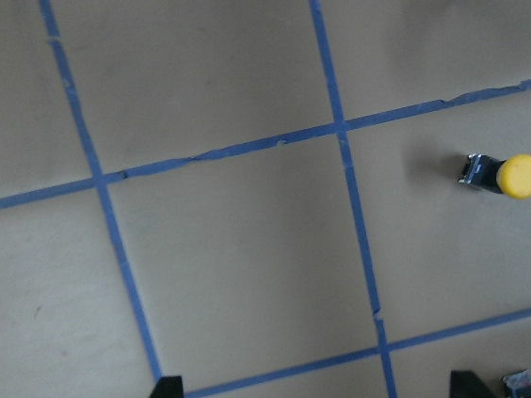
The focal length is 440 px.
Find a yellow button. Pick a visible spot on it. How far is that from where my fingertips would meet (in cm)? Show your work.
Where the fingertips would meet: pixel (313, 383), depth ≈ 16.0 cm
Yellow button: pixel (521, 173), depth ≈ 36.8 cm
Forward = object depth - fingertip depth = 36.8 - 16.0 = 20.8 cm
Right of the fingertips ≈ 19.0 cm
Down from the fingertips ≈ -10.2 cm
Distance = √(forward² + right² + down²) = √(20.8² + 19.0² + (-10.2)²) = 30.0 cm
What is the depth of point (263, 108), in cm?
41.9
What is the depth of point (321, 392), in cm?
47.2
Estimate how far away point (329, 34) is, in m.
0.412
